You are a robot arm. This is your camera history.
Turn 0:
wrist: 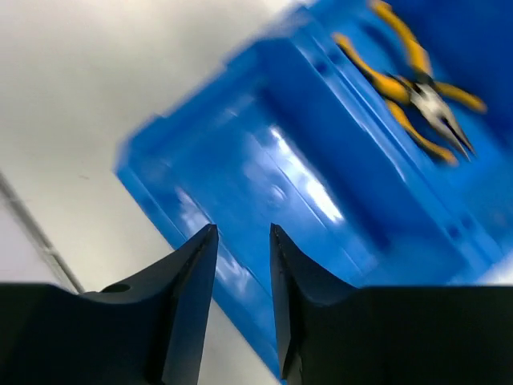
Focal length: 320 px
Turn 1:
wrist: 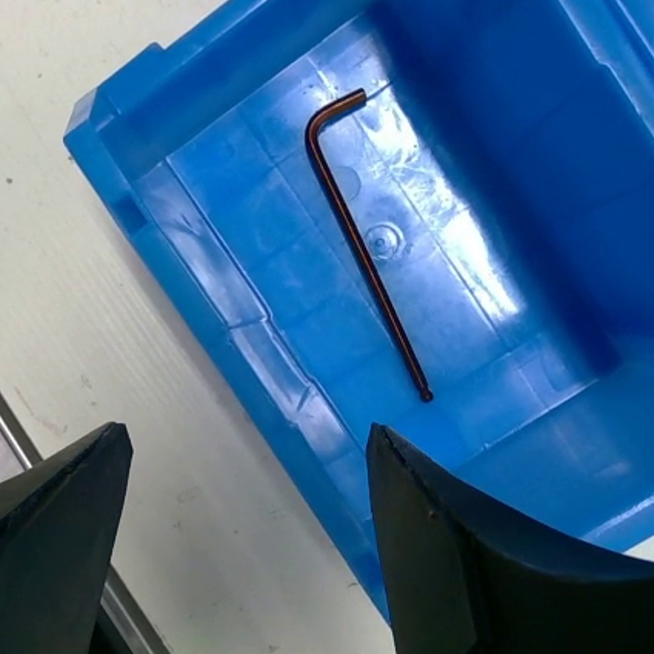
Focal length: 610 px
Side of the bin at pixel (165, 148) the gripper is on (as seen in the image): right
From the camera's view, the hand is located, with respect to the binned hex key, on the left.
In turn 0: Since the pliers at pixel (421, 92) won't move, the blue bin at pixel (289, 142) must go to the right in the image to meet it.
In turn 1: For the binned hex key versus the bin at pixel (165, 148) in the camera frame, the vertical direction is down.
